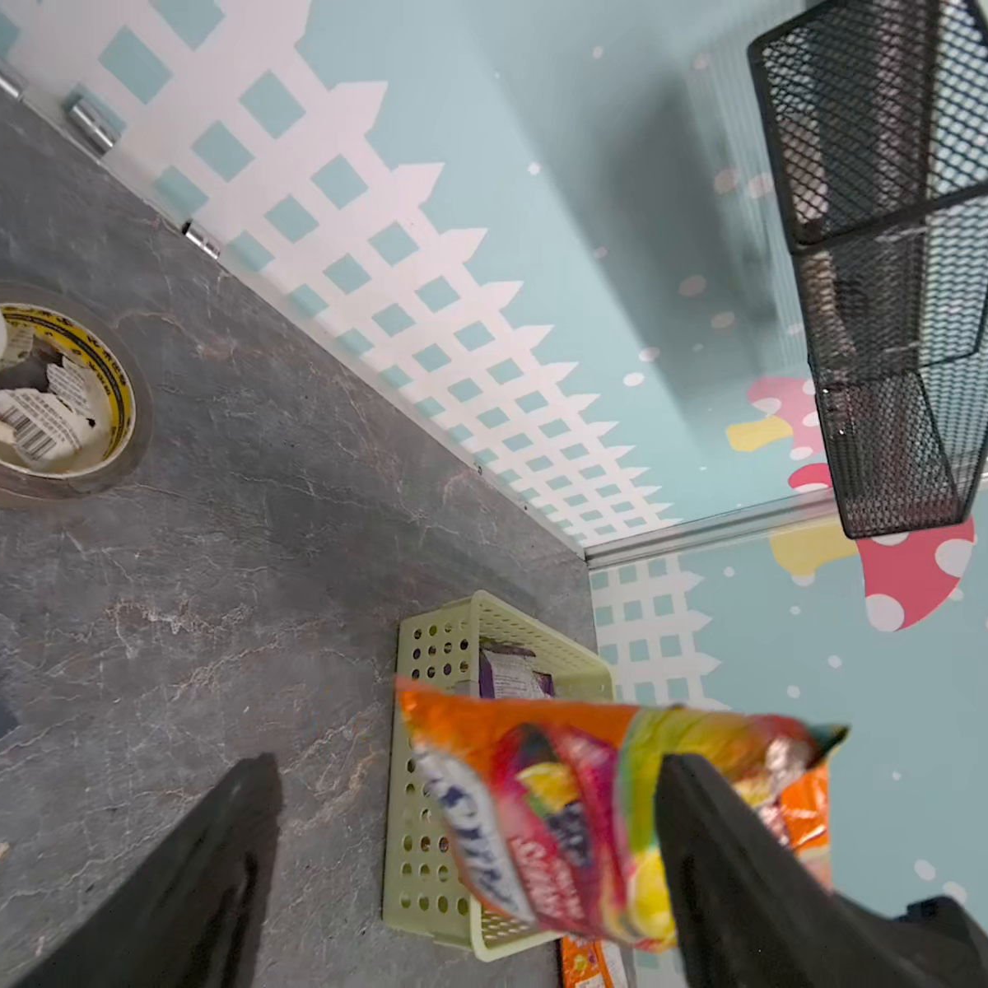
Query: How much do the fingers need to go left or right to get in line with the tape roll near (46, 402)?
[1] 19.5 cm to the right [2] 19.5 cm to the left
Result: 2
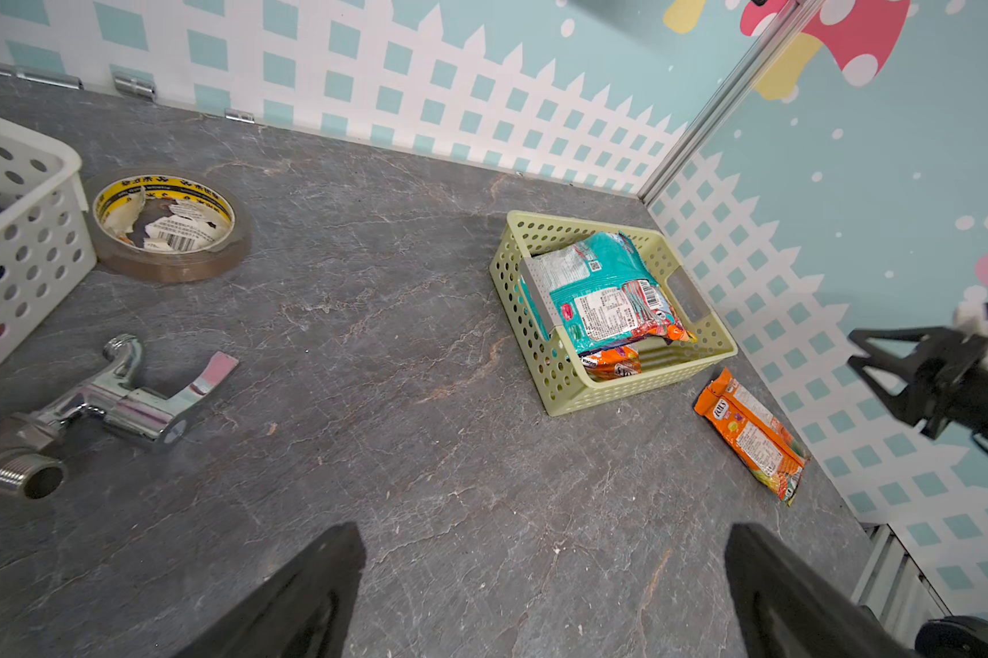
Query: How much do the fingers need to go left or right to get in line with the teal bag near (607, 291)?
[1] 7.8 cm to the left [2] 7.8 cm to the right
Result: 2
